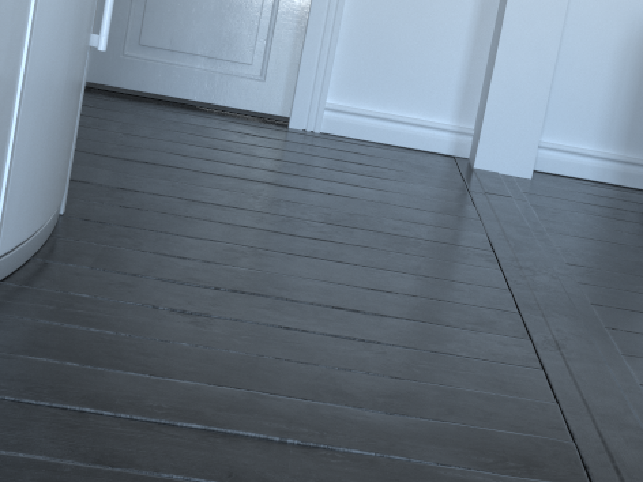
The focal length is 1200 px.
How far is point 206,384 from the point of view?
7.21 feet

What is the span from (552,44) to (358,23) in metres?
0.74

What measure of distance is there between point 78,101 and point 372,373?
3.32 ft

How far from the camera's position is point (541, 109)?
439cm

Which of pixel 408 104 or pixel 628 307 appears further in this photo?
pixel 408 104

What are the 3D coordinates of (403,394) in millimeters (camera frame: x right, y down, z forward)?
(156, 282, 2299)

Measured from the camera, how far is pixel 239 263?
9.49 feet

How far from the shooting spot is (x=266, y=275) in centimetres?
284

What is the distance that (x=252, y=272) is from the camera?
2.84 metres

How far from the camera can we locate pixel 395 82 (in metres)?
4.58

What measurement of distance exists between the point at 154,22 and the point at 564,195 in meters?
1.68

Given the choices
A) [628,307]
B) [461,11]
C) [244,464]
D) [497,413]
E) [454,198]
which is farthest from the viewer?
[461,11]

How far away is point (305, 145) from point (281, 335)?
1.94 metres

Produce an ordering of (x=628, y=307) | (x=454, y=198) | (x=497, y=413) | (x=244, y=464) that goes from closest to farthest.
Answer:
1. (x=244, y=464)
2. (x=497, y=413)
3. (x=628, y=307)
4. (x=454, y=198)

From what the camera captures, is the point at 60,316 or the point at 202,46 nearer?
the point at 60,316

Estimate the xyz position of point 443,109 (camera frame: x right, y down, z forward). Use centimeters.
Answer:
(47, -50, 460)

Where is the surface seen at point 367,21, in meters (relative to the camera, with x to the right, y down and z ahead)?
(0.17, -0.83, 4.51)

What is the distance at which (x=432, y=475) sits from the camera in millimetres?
1998

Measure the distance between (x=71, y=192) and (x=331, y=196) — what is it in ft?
2.66

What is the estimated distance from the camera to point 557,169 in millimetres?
4632

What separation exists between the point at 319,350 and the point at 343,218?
1.05 meters

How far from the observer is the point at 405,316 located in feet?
8.94

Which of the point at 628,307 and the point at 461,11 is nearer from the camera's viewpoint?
the point at 628,307
